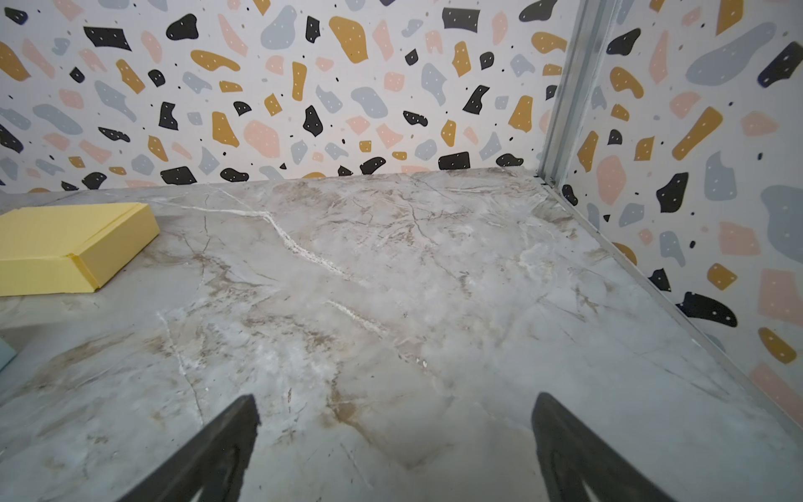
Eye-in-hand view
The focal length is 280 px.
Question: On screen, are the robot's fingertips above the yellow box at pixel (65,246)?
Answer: No.

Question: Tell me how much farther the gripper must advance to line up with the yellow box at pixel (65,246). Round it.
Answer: Roughly 0.19 metres.

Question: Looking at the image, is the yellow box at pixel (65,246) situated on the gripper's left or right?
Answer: That's left.

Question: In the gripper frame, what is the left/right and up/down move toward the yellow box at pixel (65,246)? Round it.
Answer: Move the gripper 0.32 metres left and 0.04 metres down.

